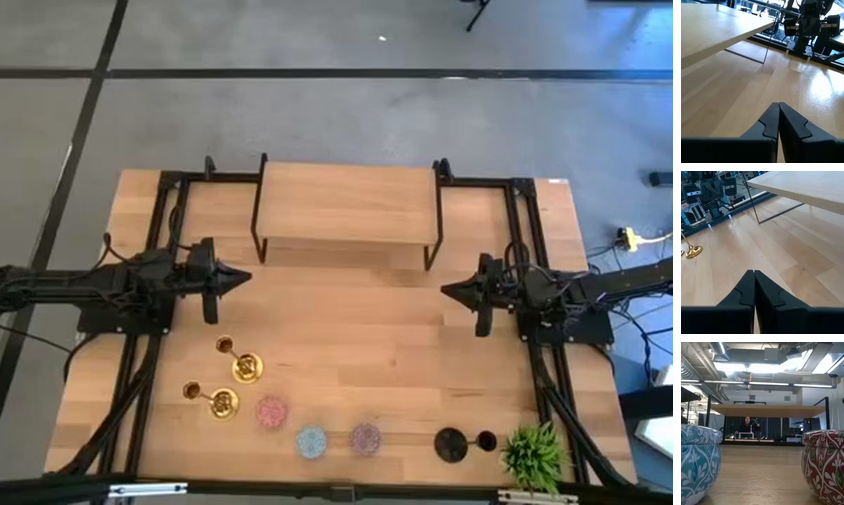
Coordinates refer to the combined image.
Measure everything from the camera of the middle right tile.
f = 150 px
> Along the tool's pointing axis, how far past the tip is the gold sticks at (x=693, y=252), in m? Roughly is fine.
About 0.39 m along the axis.
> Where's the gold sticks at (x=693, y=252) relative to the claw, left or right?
Pretty sure it's left.
